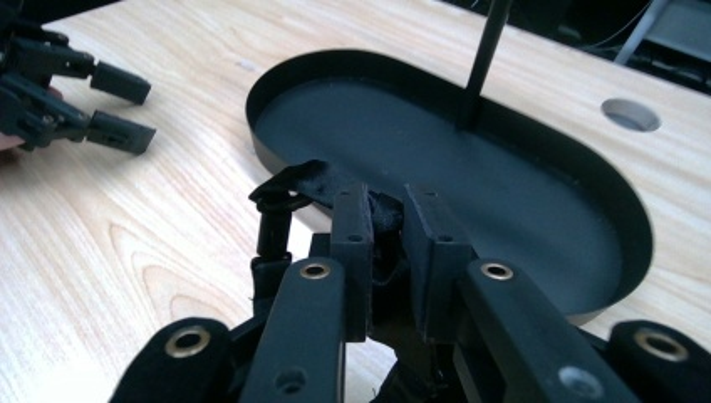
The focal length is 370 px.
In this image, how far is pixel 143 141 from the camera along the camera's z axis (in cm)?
27.0

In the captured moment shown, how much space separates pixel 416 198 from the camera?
9.5cm

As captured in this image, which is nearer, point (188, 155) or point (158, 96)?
point (188, 155)

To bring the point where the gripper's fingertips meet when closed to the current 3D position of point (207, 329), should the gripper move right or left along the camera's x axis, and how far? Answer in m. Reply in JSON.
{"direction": "left", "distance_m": 0.033}

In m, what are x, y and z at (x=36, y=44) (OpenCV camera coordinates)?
(-0.224, -0.110, 0.255)

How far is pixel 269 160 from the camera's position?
0.260 m

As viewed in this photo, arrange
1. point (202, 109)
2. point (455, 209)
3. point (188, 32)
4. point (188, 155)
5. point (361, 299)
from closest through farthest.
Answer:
1. point (361, 299)
2. point (455, 209)
3. point (188, 155)
4. point (202, 109)
5. point (188, 32)

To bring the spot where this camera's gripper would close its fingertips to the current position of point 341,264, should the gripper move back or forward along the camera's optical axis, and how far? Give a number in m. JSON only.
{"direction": "back", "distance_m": 0.038}

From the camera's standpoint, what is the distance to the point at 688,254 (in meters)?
0.237

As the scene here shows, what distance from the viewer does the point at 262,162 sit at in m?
0.275

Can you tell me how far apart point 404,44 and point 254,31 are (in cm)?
17.1

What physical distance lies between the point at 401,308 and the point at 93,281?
0.679 ft

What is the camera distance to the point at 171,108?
1.051ft

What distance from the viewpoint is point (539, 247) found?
9.21 inches

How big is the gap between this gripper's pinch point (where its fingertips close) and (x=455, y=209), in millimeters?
152

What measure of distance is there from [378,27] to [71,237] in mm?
364

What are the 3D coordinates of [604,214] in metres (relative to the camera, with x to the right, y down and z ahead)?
(0.171, 0.009, 0.248)

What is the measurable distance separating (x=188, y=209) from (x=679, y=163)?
38.0 cm

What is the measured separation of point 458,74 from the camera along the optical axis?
367 mm

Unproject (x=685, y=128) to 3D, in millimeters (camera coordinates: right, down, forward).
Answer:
(293, -65, 322)

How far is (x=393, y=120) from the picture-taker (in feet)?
1.023

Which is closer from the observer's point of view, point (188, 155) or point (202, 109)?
point (188, 155)

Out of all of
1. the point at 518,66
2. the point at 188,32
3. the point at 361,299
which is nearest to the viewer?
the point at 361,299

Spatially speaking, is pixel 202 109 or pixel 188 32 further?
pixel 188 32

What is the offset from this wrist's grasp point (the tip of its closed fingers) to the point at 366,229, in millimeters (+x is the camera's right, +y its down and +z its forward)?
(-6, 0, -32)

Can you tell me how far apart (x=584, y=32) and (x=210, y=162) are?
200.9cm

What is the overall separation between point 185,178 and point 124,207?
43 mm
